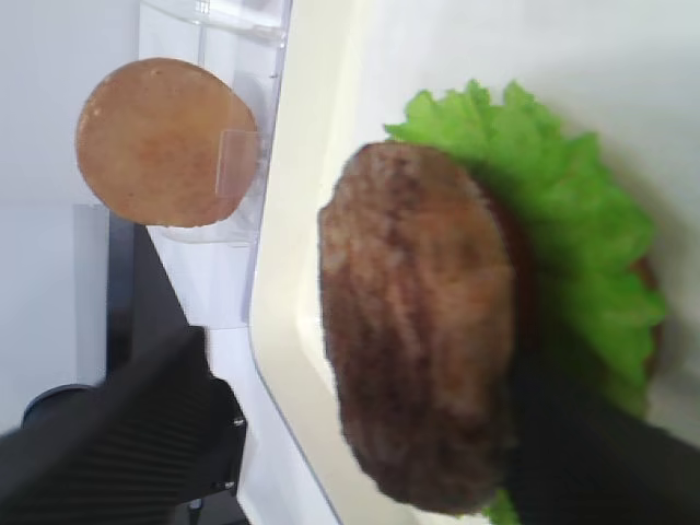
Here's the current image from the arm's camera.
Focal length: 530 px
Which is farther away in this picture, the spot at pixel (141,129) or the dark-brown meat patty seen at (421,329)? The spot at pixel (141,129)
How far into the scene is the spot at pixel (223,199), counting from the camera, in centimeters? Roughly 32.3 centimeters
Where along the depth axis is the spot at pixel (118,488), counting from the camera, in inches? Roughly 3.6 inches
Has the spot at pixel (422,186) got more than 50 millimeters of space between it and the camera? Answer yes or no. Yes
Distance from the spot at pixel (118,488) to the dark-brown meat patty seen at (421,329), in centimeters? Roughly 6.1 centimeters
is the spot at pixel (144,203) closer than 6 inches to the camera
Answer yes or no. No
